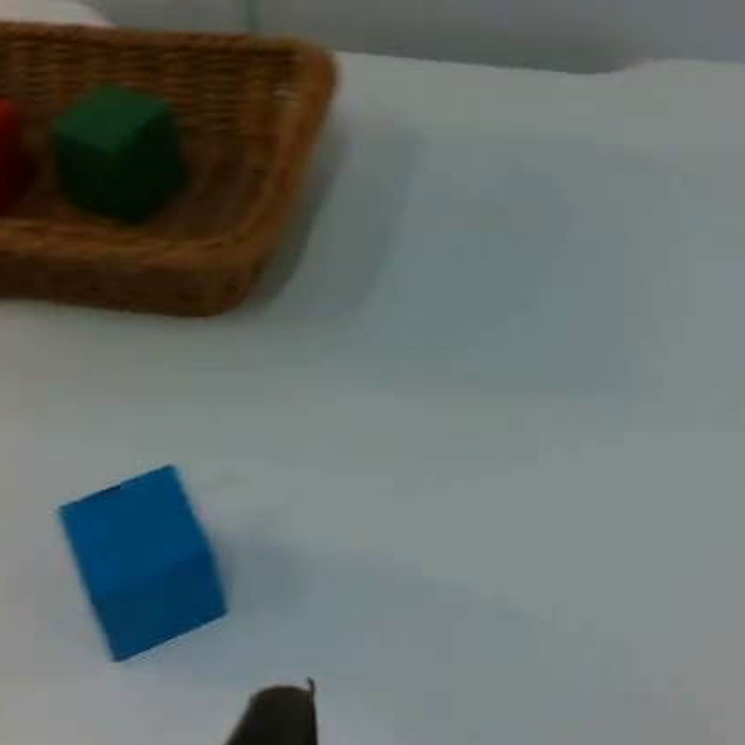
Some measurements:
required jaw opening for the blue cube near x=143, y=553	2 inches
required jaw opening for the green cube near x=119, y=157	3 inches
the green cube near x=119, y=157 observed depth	23 inches
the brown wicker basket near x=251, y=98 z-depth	25 inches
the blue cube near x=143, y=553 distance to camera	17 inches
